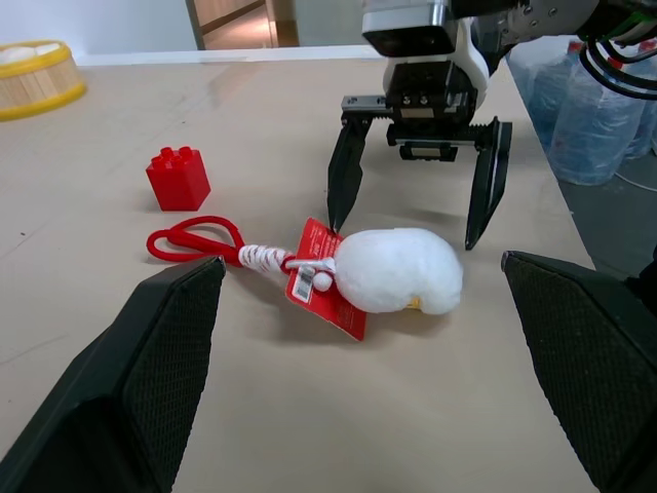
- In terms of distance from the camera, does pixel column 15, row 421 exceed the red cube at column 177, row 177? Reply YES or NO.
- NO.
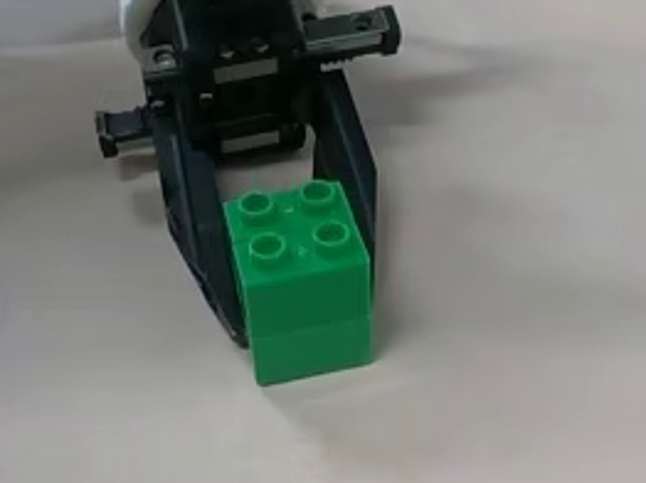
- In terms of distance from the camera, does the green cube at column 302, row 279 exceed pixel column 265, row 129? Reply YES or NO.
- NO.
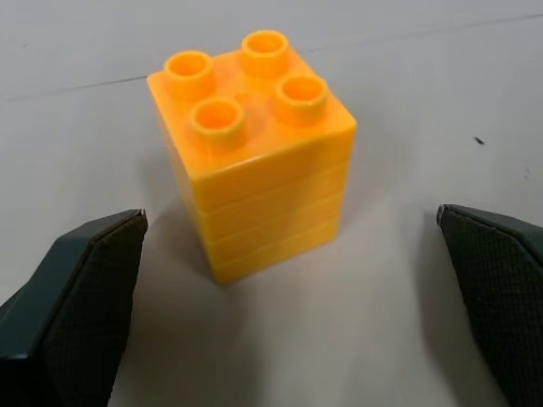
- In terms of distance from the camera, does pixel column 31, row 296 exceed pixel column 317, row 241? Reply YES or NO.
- NO.
